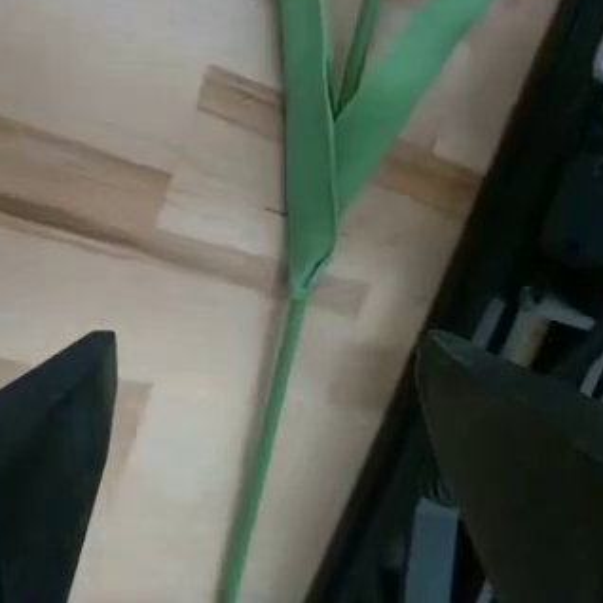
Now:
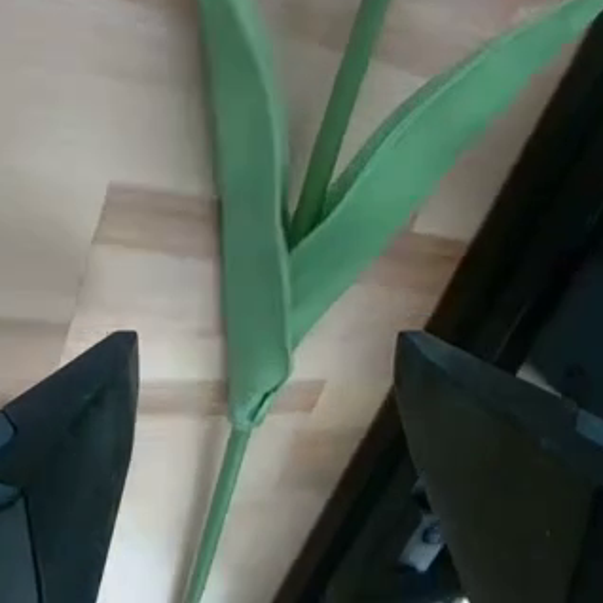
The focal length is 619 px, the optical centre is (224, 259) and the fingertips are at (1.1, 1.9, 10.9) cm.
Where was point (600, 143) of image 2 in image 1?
[572, 73]
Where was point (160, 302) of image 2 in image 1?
[238, 170]
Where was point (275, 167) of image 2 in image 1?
[325, 51]
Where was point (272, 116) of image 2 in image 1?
[321, 5]
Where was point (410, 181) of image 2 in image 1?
[417, 66]
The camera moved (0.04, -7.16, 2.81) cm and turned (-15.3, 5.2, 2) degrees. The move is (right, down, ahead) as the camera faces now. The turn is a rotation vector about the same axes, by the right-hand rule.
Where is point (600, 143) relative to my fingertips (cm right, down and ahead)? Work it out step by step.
In image 1: (572, 73)
Lens distortion: small
Corrected for the turn = (572, 73) rotated by (15.3, -5.2, -2) degrees = (530, -126)
Disparity in y = -126 - 143 = -269 px
Pixels from centre = -126 - 259 = -385 px
Depth = (focal length * move down - pixels from centre * move ahead) / disparity = (619 * (-7.16) - (-385) * 2.81) / (-269) = (-4432.04 - (-1081.85)) / (-269) = -3350.19 / (-269) = 12.5 cm
Right of the camera = (x - centre x) * depth / focal length = (600 - 224) * 12.5 / 619 = 7.6 cm
Down from the camera = (y - centre y) * depth / focal length = (143 - 259) * 12.5 / 619 = -2.3 cm
Offset = (right, down, depth) - fingertips = (7.6, -2.3, 12.5) - (1.1, 1.9, 10.9) = (6.5, -4.2, 1.6) cm
Would closing now pinch that exact spot? no
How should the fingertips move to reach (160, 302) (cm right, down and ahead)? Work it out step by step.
In image 1: (238, 170)
Lens distortion: small
Corrected for the turn = (238, 170) rotated by (15.3, -5.2, -2) degrees = (174, -10)
Disparity in y = -10 - 302 = -312 px
Pixels from centre = -10 - 259 = -269 px
Depth = (focal length * move down - pixels from centre * move ahead) / disparity = (619 * (-7.16) - (-269) * 2.81) / (-312) = (-4432.04 - (-755.89)) / (-312) = -3676.15 / (-312) = 11.8 cm
Right of the camera = (x - centre x) * depth / focal length = (160 - 224) * 11.8 / 619 = -1.2 cm
Down from the camera = (y - centre y) * depth / focal length = (302 - 259) * 11.8 / 619 = 0.8 cm
Offset = (right, down, depth) - fingertips = (-1.2, 0.8, 11.8) - (1.1, 1.9, 10.9) = (-2.3, -1.1, 0.9) cm
Would closing now pinch that exact spot? maybe
